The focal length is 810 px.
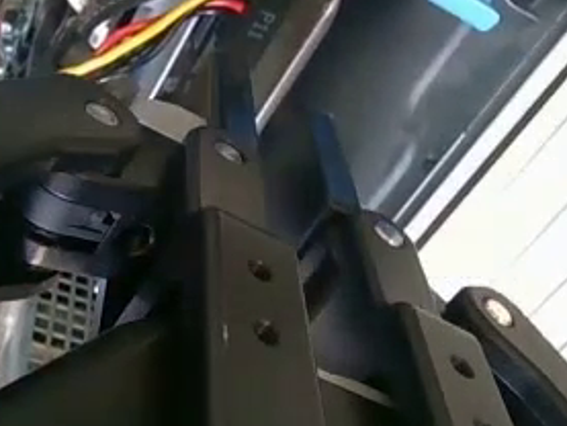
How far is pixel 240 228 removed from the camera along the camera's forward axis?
0.326ft

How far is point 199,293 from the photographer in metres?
0.086

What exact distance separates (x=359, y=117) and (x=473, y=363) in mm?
159

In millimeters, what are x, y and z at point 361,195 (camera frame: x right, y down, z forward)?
(22, -5, 235)

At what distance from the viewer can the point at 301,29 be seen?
0.597ft

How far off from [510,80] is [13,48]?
0.207 meters

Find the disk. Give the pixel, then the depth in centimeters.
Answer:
(293,31), 18.1 centimeters

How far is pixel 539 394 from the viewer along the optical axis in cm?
10.6

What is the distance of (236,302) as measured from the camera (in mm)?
85

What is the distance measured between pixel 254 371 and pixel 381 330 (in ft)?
0.092

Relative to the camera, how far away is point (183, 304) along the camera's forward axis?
9.0 cm

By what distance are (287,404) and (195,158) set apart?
4.7cm

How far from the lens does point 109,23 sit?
0.580 ft

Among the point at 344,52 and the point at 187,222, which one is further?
the point at 344,52

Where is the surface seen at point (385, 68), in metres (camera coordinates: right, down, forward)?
(0.031, -0.044, 0.246)

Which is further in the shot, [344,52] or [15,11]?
[15,11]

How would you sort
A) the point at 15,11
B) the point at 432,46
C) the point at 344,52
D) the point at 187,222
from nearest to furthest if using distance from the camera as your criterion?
the point at 187,222, the point at 432,46, the point at 344,52, the point at 15,11

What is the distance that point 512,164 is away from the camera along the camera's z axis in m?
0.429
